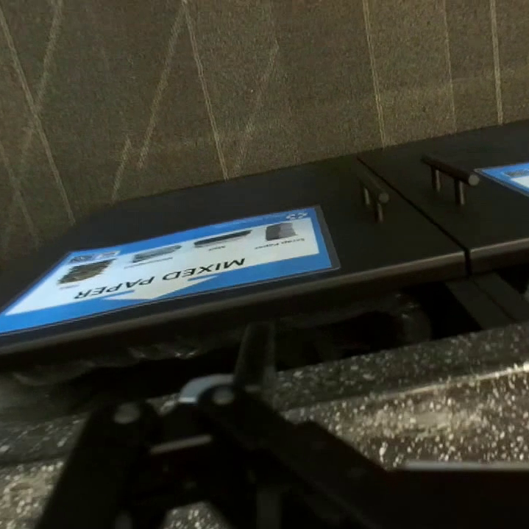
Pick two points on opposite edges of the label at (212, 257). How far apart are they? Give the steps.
Actual span ≈ 28.8 cm
Opposite edges: (20, 296), (327, 235)
Apparent span = sqrt((327 - 20)^2 + (296 - 235)^2) = 313 px
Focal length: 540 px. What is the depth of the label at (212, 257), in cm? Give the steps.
Depth = focal length * actual span / apparent span = 540 * 28.8 / 313 = 49.7 cm
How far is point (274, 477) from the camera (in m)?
0.094
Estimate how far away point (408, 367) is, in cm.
23.0
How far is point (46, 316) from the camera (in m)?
0.435
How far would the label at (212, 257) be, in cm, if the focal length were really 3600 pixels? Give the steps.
Depth = focal length * actual span / apparent span = 3600 * 28.8 / 313 = 331.2 cm
